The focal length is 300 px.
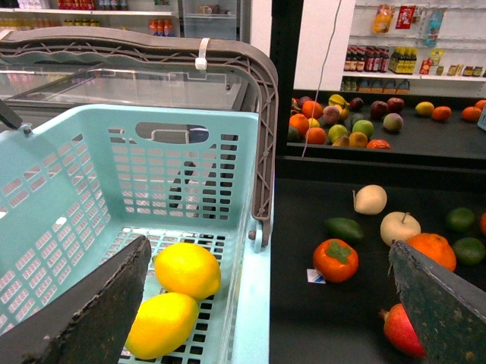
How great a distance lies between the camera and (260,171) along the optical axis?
20.3 cm

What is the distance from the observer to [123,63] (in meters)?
0.20

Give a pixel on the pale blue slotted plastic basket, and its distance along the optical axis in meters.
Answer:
(115, 151), 0.447 meters

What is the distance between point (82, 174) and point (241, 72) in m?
0.31

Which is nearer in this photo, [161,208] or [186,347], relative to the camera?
[186,347]

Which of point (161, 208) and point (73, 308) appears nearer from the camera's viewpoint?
point (73, 308)

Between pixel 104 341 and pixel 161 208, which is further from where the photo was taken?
pixel 161 208

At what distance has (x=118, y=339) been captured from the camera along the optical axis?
3.26 inches

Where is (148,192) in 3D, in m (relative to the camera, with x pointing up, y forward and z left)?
(-0.012, 0.476, 0.147)

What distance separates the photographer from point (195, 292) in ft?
1.16

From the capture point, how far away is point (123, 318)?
0.08 meters

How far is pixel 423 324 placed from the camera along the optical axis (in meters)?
0.09

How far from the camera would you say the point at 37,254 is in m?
0.34

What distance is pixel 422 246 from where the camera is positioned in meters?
0.61

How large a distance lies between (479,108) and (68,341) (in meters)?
1.91

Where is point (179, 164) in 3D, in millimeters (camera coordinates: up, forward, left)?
(30, 451, 93)

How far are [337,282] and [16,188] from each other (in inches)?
22.11

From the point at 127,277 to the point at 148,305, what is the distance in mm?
267
